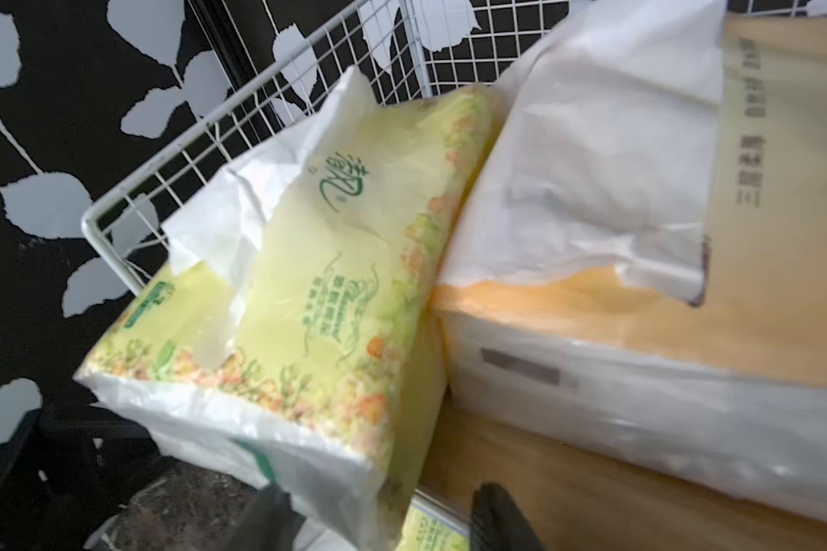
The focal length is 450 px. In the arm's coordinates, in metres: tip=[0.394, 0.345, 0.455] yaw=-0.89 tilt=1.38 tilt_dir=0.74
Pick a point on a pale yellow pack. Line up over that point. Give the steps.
Pale yellow pack: pixel (328, 301)
Spot straight below the gripper: (377, 500)
Gap right in the picture: about -0.003 m
Gap up in the picture: about 0.028 m
Picture right, in the arm's axes = (cos(yaw), sin(yaw)) = (cos(-0.89), sin(-0.89)) = (0.629, -0.777)
Picture up, in the arm's axes = (-sin(yaw), cos(yaw)) = (0.777, 0.629)
Move = gap right * picture right + gap up * picture up = -0.003 * (0.629, -0.777) + 0.028 * (0.777, 0.629) = (0.020, 0.020) m
Goal = tip + move = (0.394, 0.345) + (0.020, 0.020) = (0.414, 0.365) m
Distance to move = sqrt(0.020^2 + 0.020^2) = 0.028 m
Lined up before the move (within 0.02 m)? 0.028 >= 0.02, so no
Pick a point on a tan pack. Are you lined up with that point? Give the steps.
Tan pack: pixel (781, 219)
Spot straight below the gripper: (377, 500)
Gap right in the picture: about 0.088 m
Gap up in the picture: about 0.028 m
Picture right, in the arm's axes = (cos(yaw), sin(yaw)) = (cos(-0.89), sin(-0.89)) = (0.629, -0.777)
Picture up, in the arm's axes = (-sin(yaw), cos(yaw)) = (0.777, 0.629)
Move = gap right * picture right + gap up * picture up = 0.088 * (0.629, -0.777) + 0.028 * (0.777, 0.629) = (0.077, -0.051) m
Goal = tip + move = (0.394, 0.345) + (0.077, -0.051) = (0.471, 0.294) m
Distance to move = sqrt(0.077^2 + (-0.051)^2) = 0.092 m
Lined up (within 0.02 m)? 0.092 >= 0.02, so no
